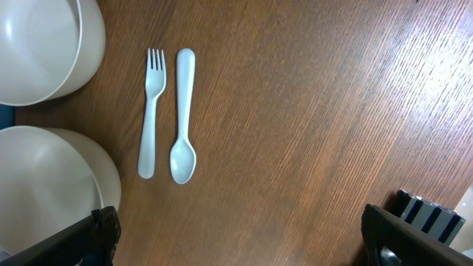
Please report the up or down distance, in the wrist camera image, between the gripper's pointing line and the fork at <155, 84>. Report lengths in m.
Answer:
Roughly 0.003 metres up.
What is the depth gap between the gripper fingertips and the fork, along the approach direction only, in m?
Answer:
Approx. 0.215 metres.
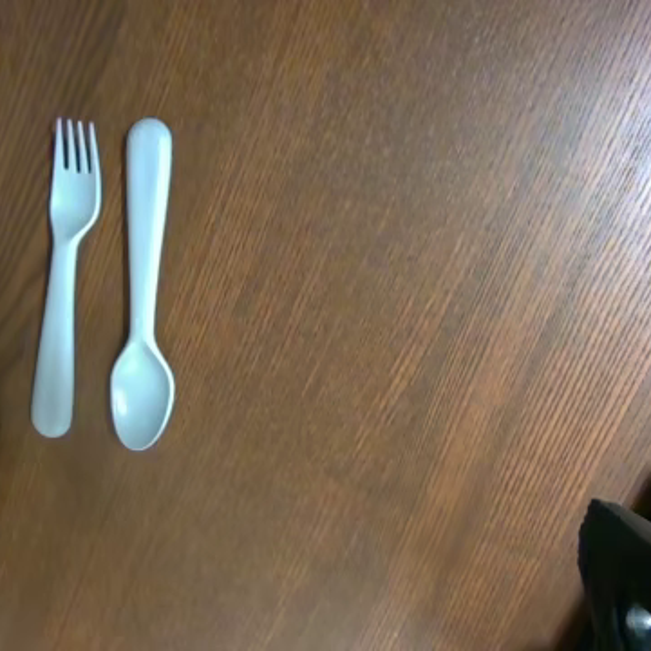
Please report the up or down distance, in the wrist camera image, between the gripper's pointing line and the fork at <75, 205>. Report lengths in m.
Answer:
Roughly 0.004 metres up.
What is the depth gap between the gripper fingertips and the fork, along the approach direction only, in m?
Answer:
Approx. 0.215 metres.
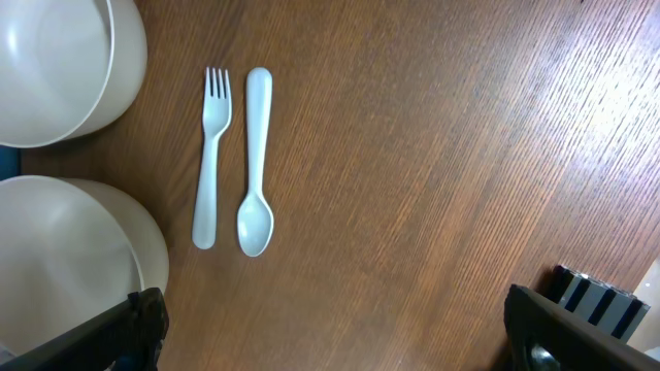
Please report the up or down distance, in the wrist camera image, between the gripper's pointing line and the fork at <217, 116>. Report lengths in m.
Answer:
Roughly 0.004 metres up.
What is the depth gap between the gripper fingertips and the fork, along the approach direction only, in m?
Answer:
Approx. 0.215 metres.
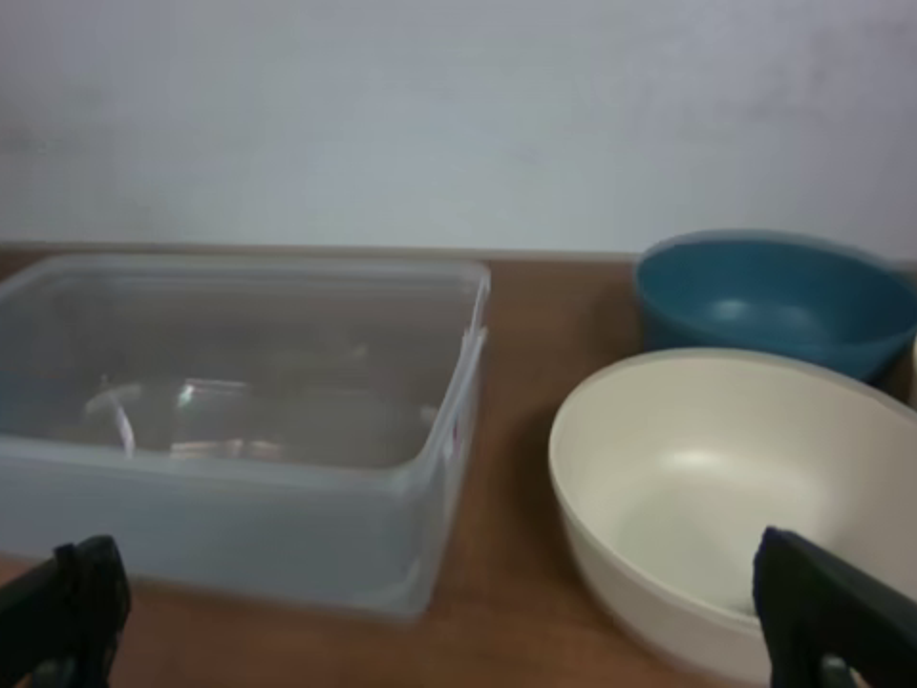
What is the depth gap between the gripper fingertips and the container at <211, 408>, along the approach direction only, in m?
Answer:
Approx. 0.305 metres.
